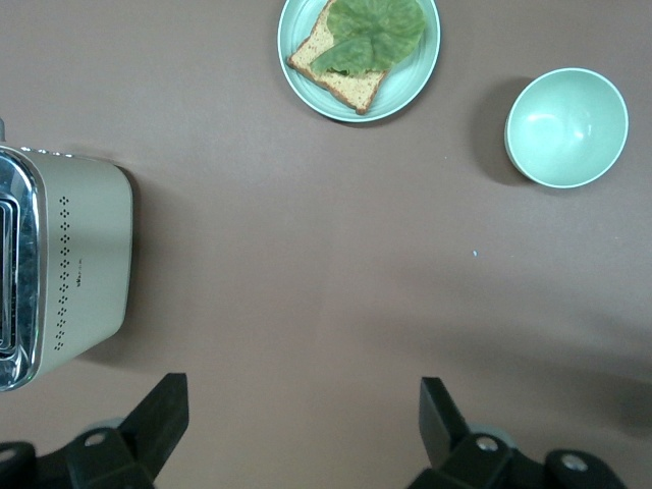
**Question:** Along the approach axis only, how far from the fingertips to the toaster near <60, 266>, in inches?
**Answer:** 9.7 inches or so.

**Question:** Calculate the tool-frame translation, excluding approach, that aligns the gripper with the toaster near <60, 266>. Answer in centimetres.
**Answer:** Move 27.0 centimetres left and 2.2 centimetres up.

